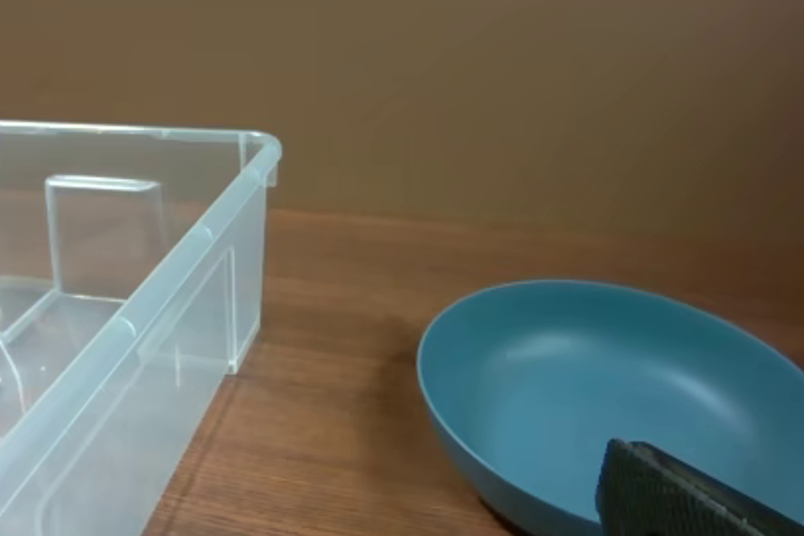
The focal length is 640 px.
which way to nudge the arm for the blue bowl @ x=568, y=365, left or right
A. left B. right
B
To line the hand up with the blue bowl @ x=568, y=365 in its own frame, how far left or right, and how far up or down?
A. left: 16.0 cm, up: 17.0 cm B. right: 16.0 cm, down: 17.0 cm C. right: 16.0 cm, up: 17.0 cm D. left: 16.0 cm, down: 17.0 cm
B
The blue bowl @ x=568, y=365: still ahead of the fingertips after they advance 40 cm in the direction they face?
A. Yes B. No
B
